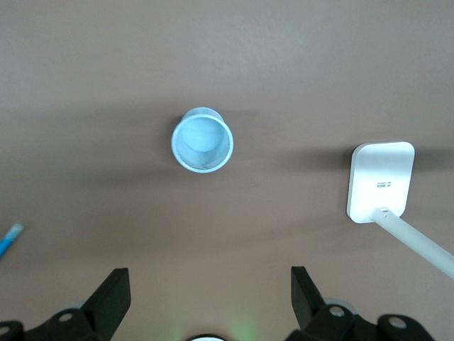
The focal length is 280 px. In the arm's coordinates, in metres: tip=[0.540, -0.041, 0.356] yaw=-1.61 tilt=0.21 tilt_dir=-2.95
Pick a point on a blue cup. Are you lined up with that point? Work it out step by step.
Blue cup: at (203, 141)
Where the gripper would land: (210, 143)
Error right in the image ≈ -0.013 m
Error up in the image ≈ 0.004 m
Image right, in the arm's axes = (cos(yaw), sin(yaw)) = (cos(-1.61), sin(-1.61)) = (-0.039, -0.999)
Image up, in the arm's axes = (-sin(yaw), cos(yaw)) = (0.999, -0.039)
Move = error right × image right + error up × image up = -0.013 × (-0.039, -0.999) + 0.004 × (0.999, -0.039) = (0.005, 0.013) m
New position = tip + move = (0.540, -0.041) + (0.005, 0.013) = (0.545, -0.028) m
Distance to move = √(0.005² + 0.013²) = 0.014 m
Lined up (within 0.02 m)? 0.014 < 0.02, so yes
